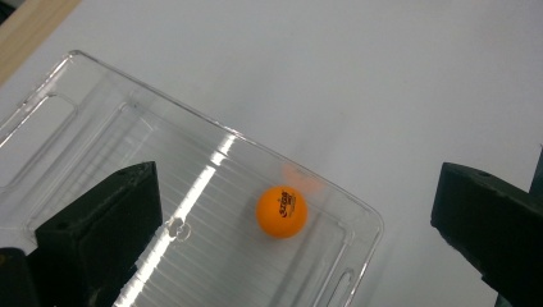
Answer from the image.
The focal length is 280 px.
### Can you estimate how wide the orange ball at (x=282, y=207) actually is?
3.7 cm

